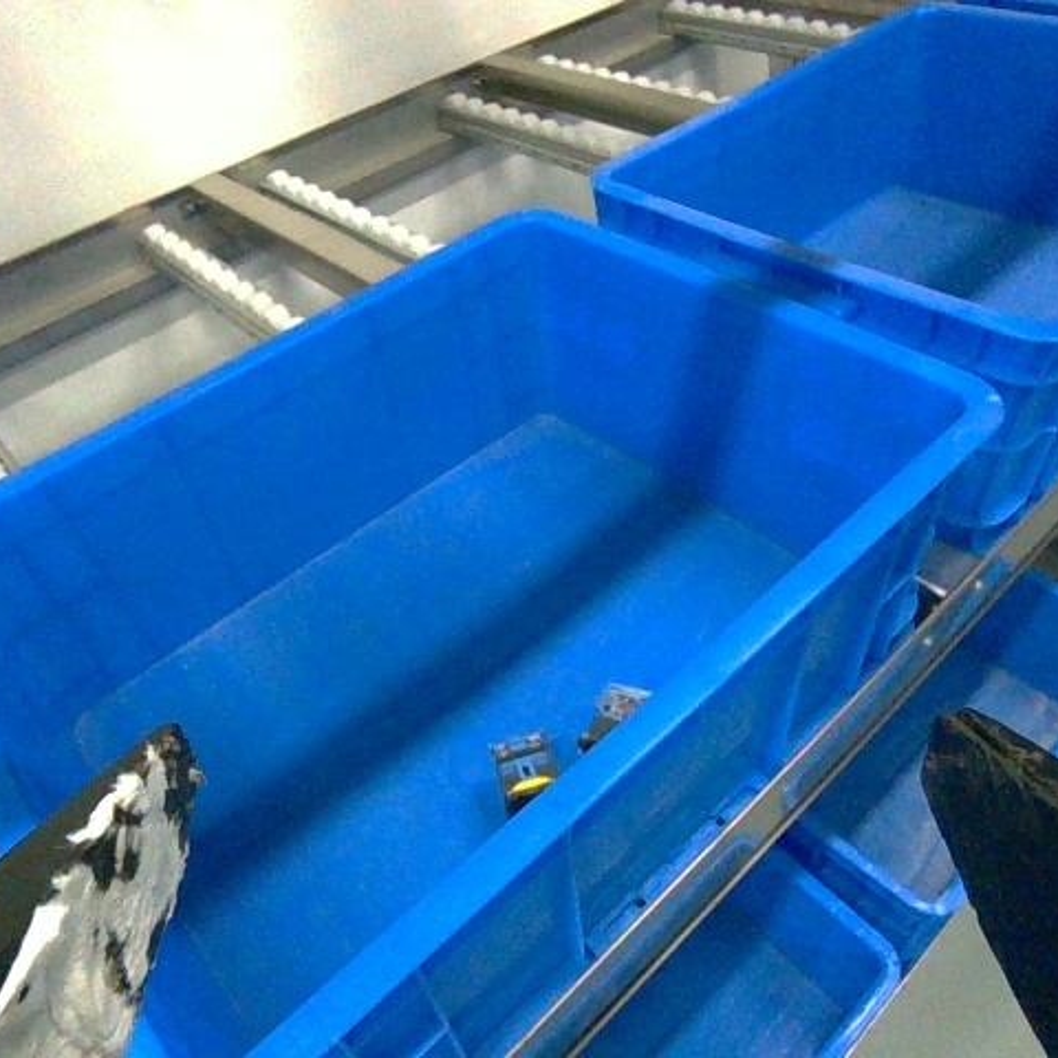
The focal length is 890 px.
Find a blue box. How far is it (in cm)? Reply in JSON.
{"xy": [424, 331], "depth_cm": 55.4}
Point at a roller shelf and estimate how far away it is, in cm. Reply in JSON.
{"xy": [208, 263], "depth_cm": 94.9}
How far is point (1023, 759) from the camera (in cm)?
8.6
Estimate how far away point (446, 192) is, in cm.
124.1
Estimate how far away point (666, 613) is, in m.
0.54
